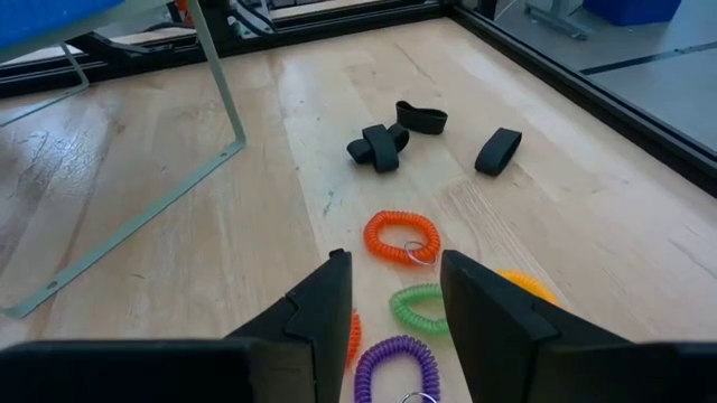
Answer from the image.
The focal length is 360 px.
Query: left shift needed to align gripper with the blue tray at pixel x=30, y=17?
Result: yes
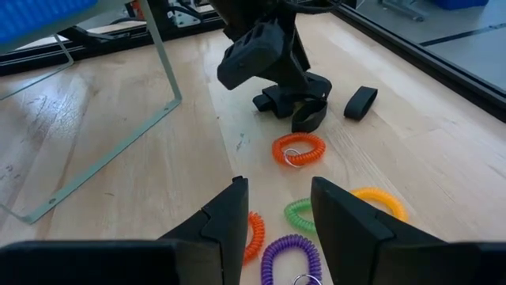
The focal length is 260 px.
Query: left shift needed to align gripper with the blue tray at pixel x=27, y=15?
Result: yes
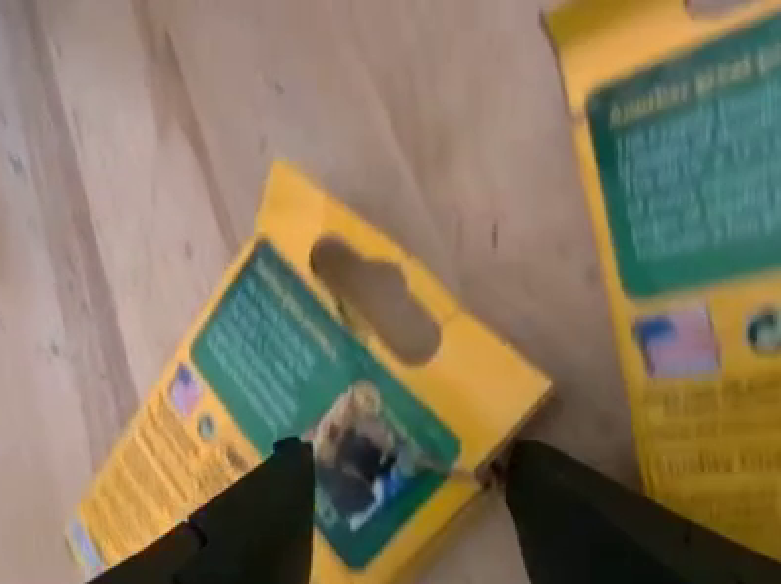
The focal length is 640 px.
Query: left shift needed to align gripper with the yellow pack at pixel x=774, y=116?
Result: no
